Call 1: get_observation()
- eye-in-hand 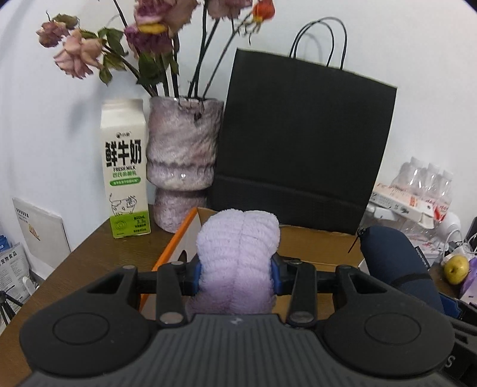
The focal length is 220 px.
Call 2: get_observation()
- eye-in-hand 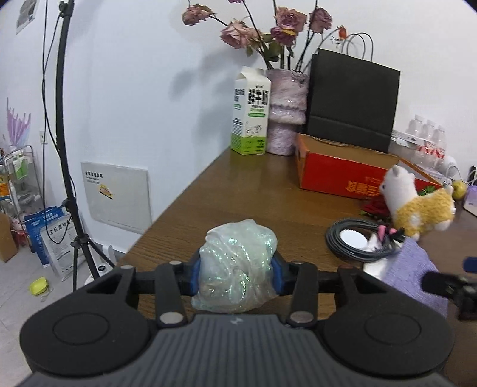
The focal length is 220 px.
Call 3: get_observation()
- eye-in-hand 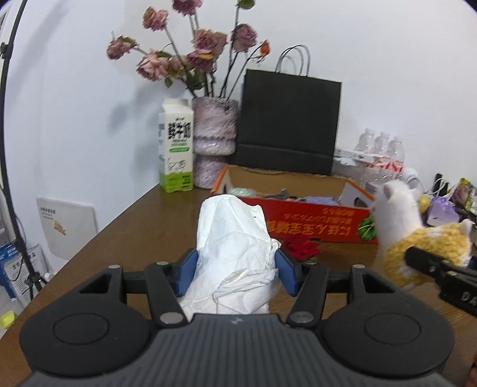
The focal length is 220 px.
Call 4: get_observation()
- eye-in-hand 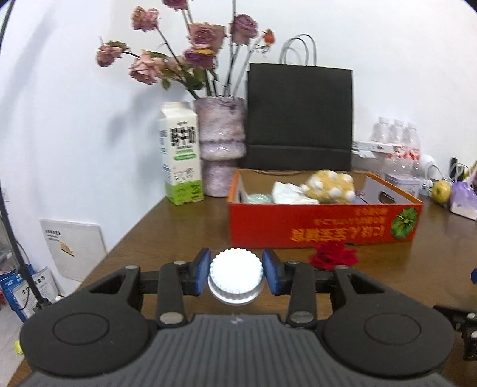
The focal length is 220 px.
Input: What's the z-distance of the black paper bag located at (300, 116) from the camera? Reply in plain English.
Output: Approximately 18.6in.
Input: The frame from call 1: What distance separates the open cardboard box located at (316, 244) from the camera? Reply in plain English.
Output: I'd estimate 13.9in.
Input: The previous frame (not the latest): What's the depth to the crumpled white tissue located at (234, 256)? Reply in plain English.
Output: It's about 5.6in away.
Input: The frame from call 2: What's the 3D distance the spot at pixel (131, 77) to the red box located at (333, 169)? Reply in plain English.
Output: Roughly 30.9in in a straight line.
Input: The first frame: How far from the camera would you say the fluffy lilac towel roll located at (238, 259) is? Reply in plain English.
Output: About 4.6in.
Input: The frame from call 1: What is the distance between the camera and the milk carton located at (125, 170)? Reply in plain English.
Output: Its depth is about 12.3in.
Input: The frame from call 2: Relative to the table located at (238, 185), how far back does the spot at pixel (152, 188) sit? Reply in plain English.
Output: Approximately 19.2in.
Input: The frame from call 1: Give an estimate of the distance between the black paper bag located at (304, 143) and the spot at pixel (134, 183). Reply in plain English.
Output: About 10.6in apart.
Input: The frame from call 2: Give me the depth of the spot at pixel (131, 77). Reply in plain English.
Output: Close to 27.2in.
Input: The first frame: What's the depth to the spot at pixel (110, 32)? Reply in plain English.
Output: Maybe 9.2in.
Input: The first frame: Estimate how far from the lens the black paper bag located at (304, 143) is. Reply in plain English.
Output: Approximately 12.1in.
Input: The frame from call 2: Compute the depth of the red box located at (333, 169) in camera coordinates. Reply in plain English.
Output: The camera is 14.3in from the red box located at (333, 169).
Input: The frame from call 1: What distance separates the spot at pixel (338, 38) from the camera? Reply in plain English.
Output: Close to 12.3in.
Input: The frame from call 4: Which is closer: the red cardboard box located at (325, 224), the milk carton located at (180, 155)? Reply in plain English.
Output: The red cardboard box.
